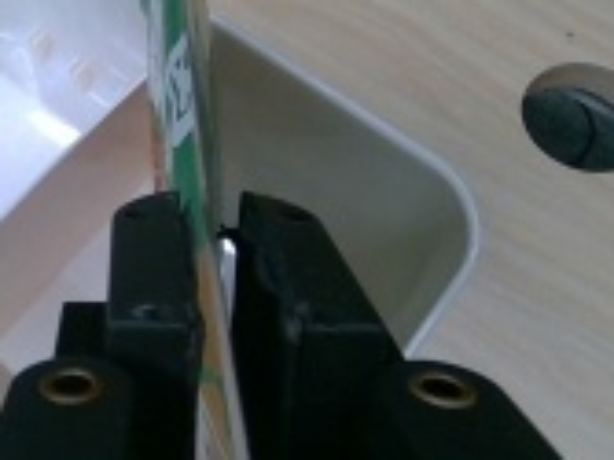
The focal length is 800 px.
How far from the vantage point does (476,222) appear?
22.0 centimetres

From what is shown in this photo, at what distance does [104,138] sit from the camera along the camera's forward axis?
25.7 cm

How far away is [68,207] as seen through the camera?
0.265 meters

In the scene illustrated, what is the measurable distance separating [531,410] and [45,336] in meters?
0.171

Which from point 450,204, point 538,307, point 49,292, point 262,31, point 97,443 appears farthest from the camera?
point 262,31

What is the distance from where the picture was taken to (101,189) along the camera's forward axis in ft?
0.912

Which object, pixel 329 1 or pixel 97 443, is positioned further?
pixel 329 1

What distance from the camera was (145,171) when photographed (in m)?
0.302

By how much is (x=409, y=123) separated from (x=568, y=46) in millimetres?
75

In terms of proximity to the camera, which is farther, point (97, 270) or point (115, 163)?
point (97, 270)

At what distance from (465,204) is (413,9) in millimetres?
161

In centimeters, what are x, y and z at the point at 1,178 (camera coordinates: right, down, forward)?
(-12.4, -2.1, 30.9)

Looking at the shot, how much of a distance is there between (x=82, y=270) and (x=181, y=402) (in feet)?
0.757

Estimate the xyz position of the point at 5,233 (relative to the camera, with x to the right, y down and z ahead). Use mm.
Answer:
(-94, 2, 239)

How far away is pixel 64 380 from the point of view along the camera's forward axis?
0.224 feet

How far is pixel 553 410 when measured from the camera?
0.299 m

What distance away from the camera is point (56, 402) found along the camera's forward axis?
64 millimetres
